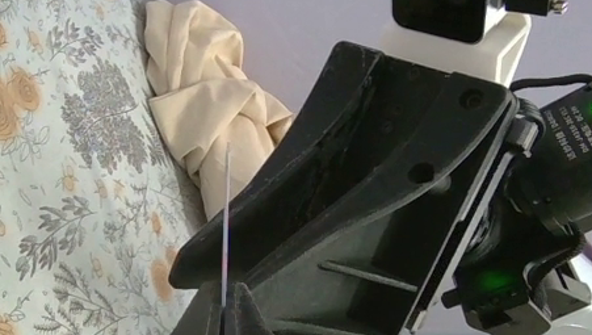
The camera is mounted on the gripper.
**Compute the depth of the spot at pixel (188, 179) in camera coordinates. Give it in cm. Just the number.**
64.2

**How far is the spot at pixel (550, 149) away from the spot at pixel (188, 179)? Give it in cm. Just the number.**
44.3

**what is distance of the spot at pixel (419, 175) to the camera
Give it in cm. Just the number.**
19.6

